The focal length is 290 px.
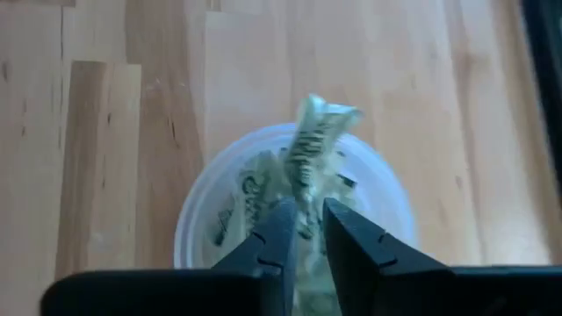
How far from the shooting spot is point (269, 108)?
0.712 feet

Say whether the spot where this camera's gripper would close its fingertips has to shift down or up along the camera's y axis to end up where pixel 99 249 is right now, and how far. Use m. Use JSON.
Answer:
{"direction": "down", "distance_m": 0.038}

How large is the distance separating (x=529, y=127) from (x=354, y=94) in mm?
182

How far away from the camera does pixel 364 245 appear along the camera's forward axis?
6.8 centimetres

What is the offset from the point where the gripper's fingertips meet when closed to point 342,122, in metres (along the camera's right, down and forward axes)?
(0.012, -0.033, 0.001)

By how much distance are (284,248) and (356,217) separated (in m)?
0.029

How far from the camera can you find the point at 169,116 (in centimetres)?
20.0

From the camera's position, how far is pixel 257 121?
21.3 cm

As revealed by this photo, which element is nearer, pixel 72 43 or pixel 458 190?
pixel 72 43

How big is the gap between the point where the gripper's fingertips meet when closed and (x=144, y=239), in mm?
129

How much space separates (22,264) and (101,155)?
7.5 centimetres

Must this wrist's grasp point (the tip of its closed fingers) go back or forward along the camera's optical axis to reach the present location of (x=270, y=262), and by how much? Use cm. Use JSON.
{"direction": "back", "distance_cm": 4.8}

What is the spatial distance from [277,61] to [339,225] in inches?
6.83

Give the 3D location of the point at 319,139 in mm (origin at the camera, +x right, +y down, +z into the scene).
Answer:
(14, -8, 110)

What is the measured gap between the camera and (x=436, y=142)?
244mm

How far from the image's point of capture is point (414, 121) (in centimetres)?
24.3

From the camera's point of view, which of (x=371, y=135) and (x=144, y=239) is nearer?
(x=144, y=239)

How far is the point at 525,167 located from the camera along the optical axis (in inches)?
10.25

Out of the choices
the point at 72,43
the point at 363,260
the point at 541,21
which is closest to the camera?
the point at 363,260

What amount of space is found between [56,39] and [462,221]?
33.5cm

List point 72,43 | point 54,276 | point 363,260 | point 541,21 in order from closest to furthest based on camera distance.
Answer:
1. point 363,260
2. point 54,276
3. point 72,43
4. point 541,21

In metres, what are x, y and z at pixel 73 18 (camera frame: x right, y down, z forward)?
(-0.146, -0.098, 0.197)

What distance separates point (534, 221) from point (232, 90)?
0.937ft

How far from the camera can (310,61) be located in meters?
0.232

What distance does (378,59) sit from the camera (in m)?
0.246

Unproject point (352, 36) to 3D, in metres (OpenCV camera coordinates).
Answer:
(0.060, -0.106, 0.245)
